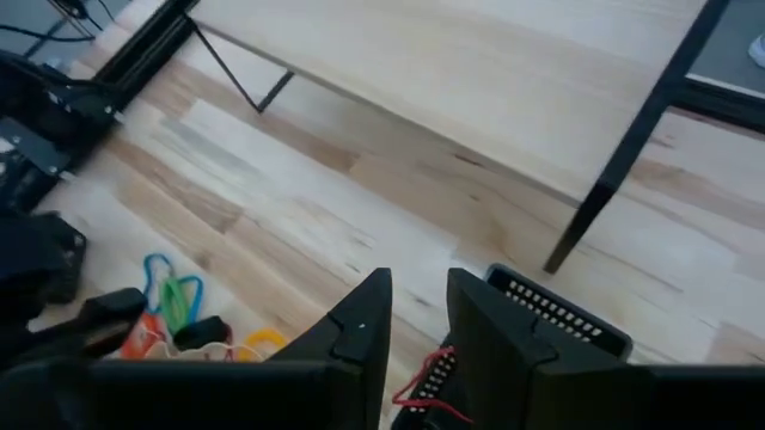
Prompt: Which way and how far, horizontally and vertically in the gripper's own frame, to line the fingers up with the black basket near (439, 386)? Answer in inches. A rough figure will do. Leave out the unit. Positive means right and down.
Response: [1, 8]

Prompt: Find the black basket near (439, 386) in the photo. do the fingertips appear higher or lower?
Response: higher

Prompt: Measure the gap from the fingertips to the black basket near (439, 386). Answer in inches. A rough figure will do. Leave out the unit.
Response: 10

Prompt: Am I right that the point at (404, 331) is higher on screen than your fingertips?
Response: no

